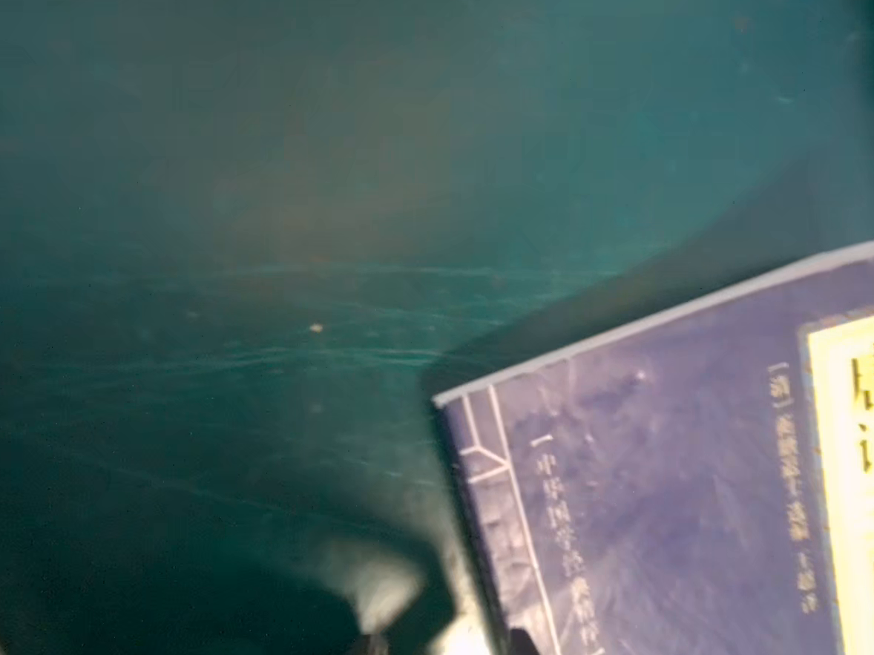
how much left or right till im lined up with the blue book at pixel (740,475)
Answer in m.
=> Right by 0.065 m
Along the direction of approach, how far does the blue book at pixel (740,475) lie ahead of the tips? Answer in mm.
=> Approx. 23 mm
